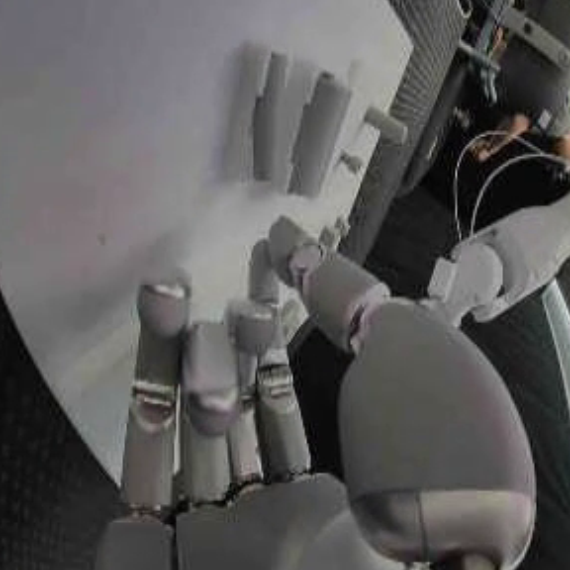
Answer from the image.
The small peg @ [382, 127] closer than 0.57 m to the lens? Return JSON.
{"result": true}

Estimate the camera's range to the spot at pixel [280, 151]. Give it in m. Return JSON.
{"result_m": 0.142}

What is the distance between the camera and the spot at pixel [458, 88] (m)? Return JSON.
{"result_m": 1.015}

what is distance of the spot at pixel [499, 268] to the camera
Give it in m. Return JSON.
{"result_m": 0.319}

